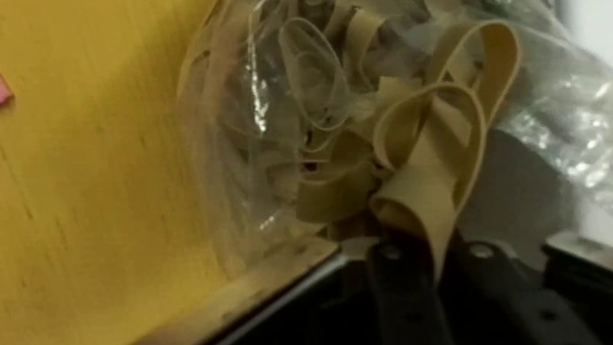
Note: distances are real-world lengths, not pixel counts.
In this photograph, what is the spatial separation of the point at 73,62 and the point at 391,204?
0.959 feet

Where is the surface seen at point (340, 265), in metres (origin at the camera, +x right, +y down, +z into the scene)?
(0.007, 0.020, 0.123)

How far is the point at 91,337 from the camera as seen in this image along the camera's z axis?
0.46 m

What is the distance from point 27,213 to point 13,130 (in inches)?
2.50

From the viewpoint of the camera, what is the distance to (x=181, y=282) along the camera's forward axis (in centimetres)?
43.6

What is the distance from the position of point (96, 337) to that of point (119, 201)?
0.13m

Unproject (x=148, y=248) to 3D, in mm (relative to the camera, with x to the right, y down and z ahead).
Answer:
(-116, 56, 423)

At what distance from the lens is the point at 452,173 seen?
0.502 ft

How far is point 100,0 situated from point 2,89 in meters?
0.09

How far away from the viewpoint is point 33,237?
0.42 m

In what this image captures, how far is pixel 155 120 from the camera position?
0.38m

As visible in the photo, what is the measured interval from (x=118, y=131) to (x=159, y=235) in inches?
3.30

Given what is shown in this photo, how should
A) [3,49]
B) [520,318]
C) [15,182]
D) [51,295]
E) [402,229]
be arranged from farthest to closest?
[51,295]
[15,182]
[3,49]
[402,229]
[520,318]

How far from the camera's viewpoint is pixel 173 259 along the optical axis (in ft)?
1.40

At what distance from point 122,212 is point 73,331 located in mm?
119

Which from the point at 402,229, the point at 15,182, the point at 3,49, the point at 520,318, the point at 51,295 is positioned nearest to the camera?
the point at 520,318

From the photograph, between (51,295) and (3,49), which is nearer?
(3,49)

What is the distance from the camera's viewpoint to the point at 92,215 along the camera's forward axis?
1.346ft

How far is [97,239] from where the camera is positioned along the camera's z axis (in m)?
0.42

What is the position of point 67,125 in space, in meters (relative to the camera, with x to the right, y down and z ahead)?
(-0.160, -0.031, 0.381)

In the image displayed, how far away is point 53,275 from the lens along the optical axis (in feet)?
1.41

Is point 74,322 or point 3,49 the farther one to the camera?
point 74,322

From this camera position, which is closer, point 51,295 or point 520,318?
point 520,318
